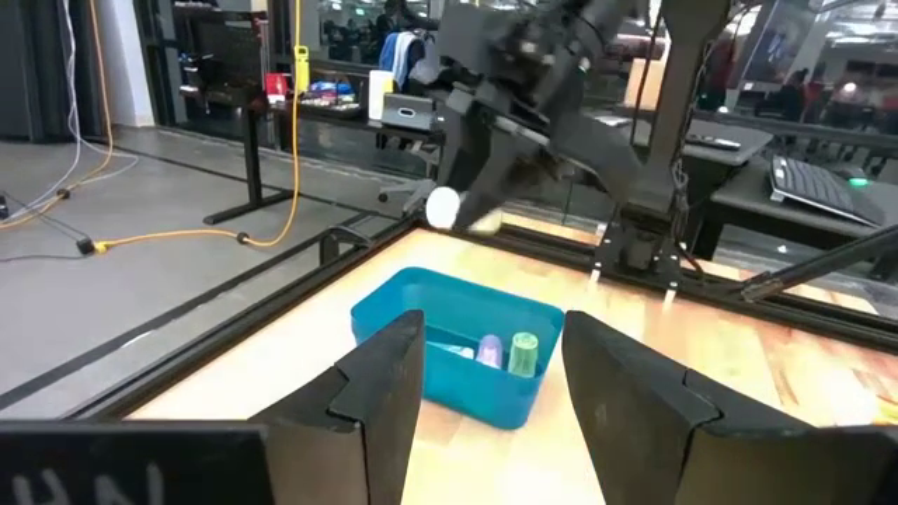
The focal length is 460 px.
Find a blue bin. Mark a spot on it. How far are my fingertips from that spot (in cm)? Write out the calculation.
Where the fingertips would meet: at (494, 336), depth ≈ 11.0 cm
Blue bin: at (472, 310), depth ≈ 50.5 cm
Ahead = object depth − fingertip depth = 50.5 − 11.0 = 39.5 cm
Right of the fingertips ≈ 1.1 cm
Down from the fingertips ≈ 4.1 cm
Total distance = √(ahead² + right² + down²) = √(39.5² + 1.1² + 4.1²) = 39.7 cm
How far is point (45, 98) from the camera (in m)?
3.905
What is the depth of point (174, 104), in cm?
481.3
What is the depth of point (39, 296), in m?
2.007
